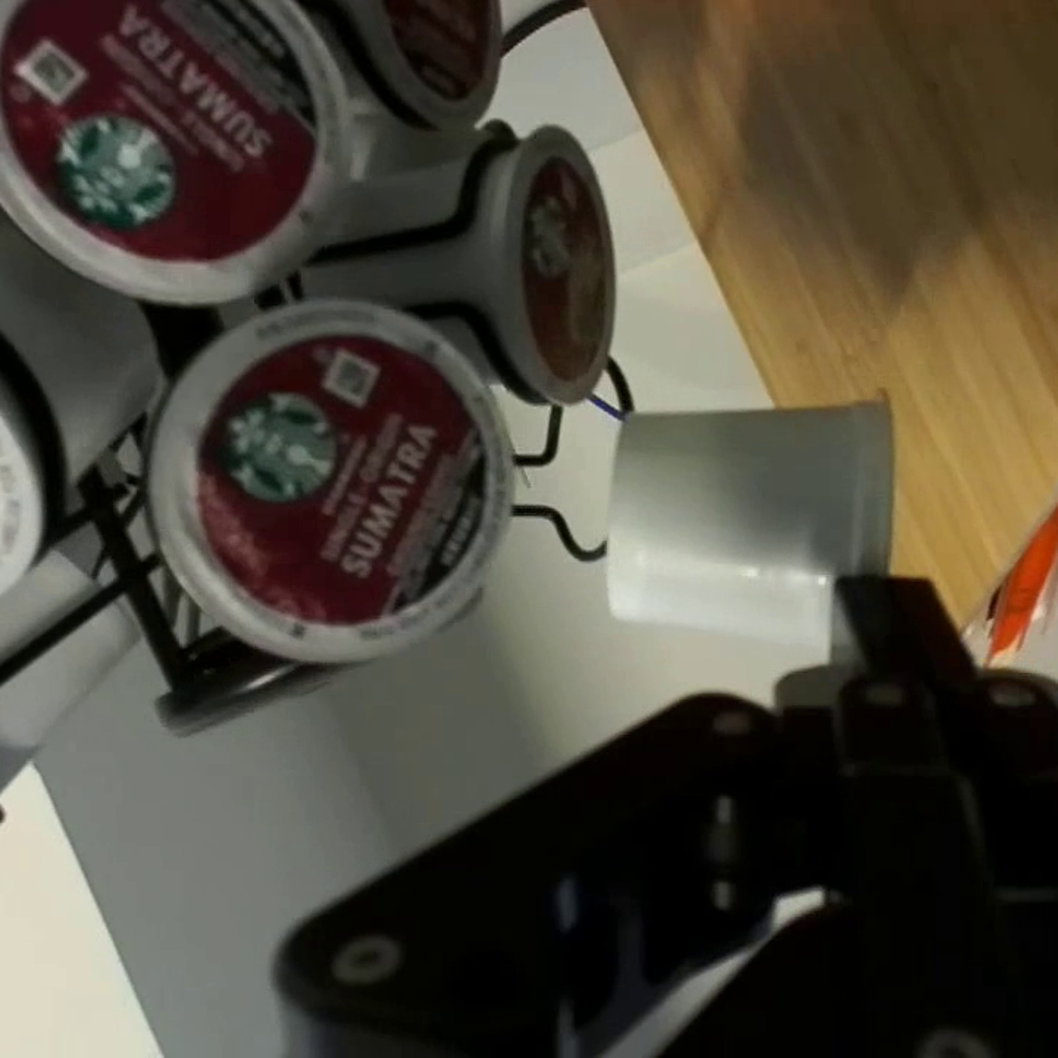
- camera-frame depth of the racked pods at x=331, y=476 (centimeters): 15.1
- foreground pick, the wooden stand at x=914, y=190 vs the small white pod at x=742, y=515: small white pod
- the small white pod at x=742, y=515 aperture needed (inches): 1.9
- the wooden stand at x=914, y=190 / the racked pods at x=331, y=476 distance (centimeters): 17.1
